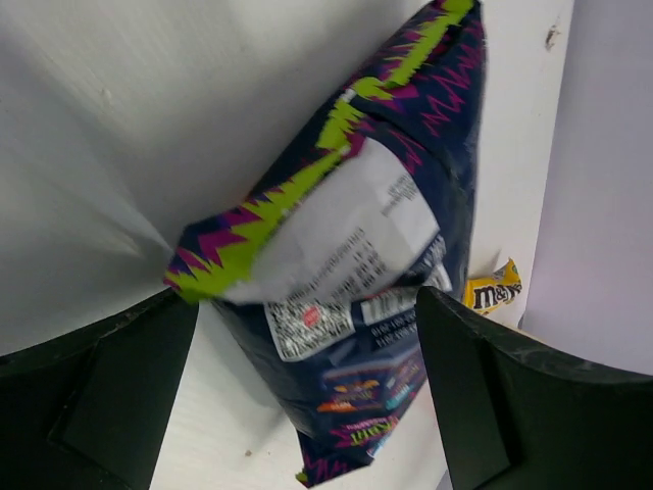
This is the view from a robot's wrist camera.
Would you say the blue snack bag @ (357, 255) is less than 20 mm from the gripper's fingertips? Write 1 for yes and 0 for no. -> 0
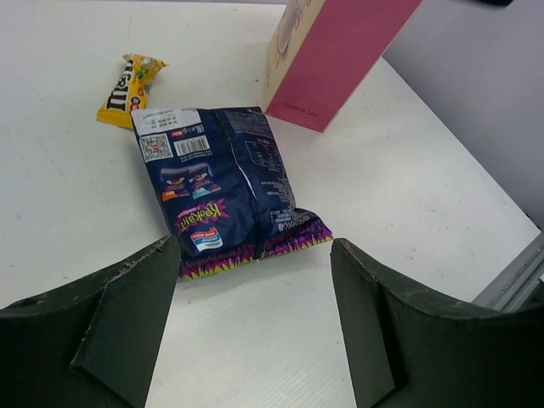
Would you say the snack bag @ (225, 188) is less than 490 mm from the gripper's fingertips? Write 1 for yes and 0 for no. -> 1
